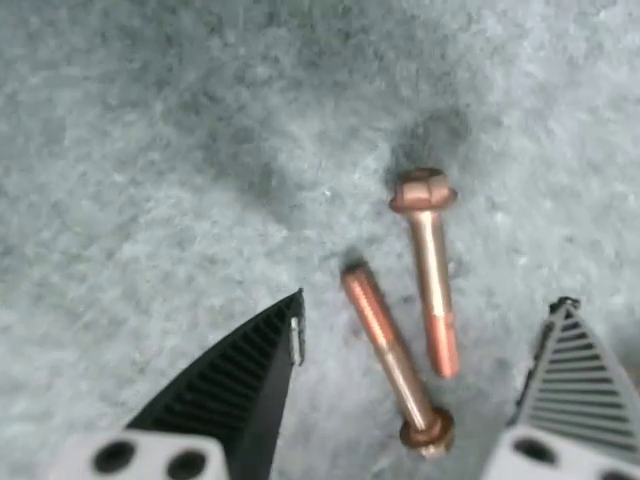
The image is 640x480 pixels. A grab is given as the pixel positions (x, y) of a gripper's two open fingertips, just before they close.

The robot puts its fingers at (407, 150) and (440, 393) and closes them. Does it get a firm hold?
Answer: No

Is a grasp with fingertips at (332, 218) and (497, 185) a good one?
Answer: Yes

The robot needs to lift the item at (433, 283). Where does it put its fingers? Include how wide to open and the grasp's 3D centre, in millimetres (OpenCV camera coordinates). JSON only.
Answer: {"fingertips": [[395, 277], [463, 257]], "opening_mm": 25, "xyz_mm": [37, 9, 152]}

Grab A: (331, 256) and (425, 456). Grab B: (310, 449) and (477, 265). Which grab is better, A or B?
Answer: A

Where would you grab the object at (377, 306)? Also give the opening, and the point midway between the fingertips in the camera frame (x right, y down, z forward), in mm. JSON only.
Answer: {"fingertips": [[376, 465], [462, 372]], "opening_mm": 48, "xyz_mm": [37, 67, 167]}

